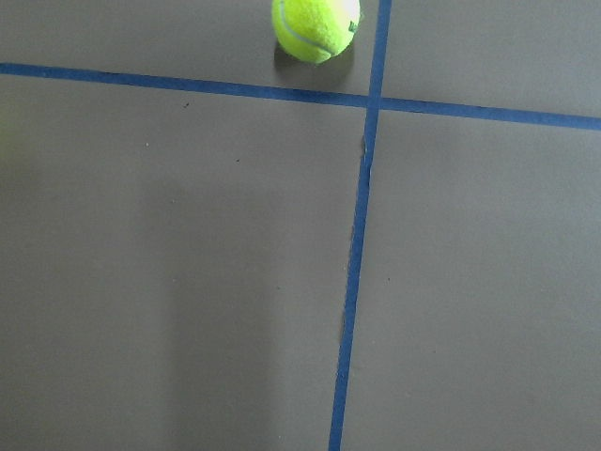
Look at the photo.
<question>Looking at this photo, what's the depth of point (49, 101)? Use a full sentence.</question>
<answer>Point (49, 101) sits 15.0 inches from the camera.</answer>
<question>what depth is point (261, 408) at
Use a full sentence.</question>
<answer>The estimated depth of point (261, 408) from the camera is 14.9 inches.</answer>
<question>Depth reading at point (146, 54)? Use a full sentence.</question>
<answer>Point (146, 54) sits 14.8 inches from the camera.</answer>
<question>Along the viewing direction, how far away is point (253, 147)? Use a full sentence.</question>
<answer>The estimated depth of point (253, 147) from the camera is 14.7 inches.</answer>
